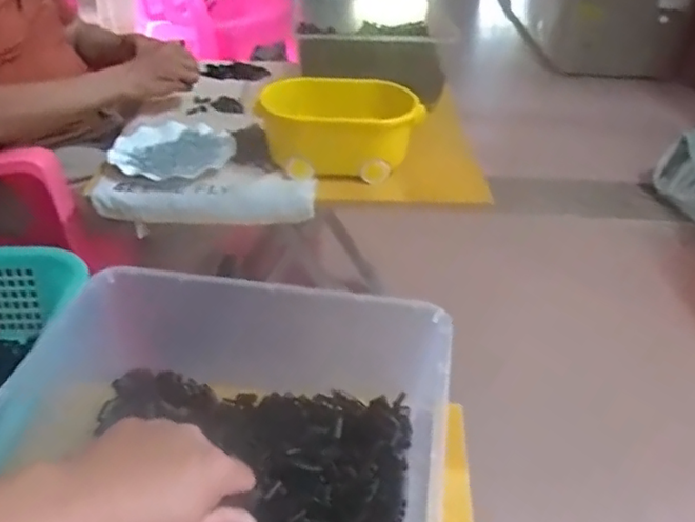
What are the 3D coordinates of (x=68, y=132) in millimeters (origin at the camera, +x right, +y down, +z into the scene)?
(-506, -234, 1164)

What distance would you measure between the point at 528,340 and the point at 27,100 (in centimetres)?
114.3

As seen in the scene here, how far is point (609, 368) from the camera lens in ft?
4.741

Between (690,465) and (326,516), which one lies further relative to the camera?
(690,465)

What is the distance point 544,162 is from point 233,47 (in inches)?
58.11

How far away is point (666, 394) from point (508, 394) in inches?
13.13

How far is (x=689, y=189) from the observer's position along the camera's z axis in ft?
6.006

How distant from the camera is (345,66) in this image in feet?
3.829

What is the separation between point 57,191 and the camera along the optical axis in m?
1.036

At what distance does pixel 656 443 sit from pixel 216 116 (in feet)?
3.702

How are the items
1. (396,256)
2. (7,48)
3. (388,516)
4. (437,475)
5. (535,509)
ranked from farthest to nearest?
1. (396,256)
2. (535,509)
3. (7,48)
4. (388,516)
5. (437,475)

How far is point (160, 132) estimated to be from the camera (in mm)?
1050

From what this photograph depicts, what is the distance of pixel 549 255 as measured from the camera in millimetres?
1592

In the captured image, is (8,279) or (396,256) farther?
(396,256)

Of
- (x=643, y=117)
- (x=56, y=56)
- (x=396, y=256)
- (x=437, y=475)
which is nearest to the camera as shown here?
(x=437, y=475)

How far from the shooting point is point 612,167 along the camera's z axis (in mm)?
2615

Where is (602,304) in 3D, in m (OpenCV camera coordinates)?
(0.609, 0.104, 1.527)

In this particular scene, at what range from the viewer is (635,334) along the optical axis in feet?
4.870

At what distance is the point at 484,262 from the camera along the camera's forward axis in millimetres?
1552

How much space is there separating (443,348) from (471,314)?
1074 millimetres

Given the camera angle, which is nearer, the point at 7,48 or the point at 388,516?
the point at 388,516

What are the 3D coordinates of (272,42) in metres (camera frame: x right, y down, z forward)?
(-0.245, -0.710, 2.082)

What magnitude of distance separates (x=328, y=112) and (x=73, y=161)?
0.470 m
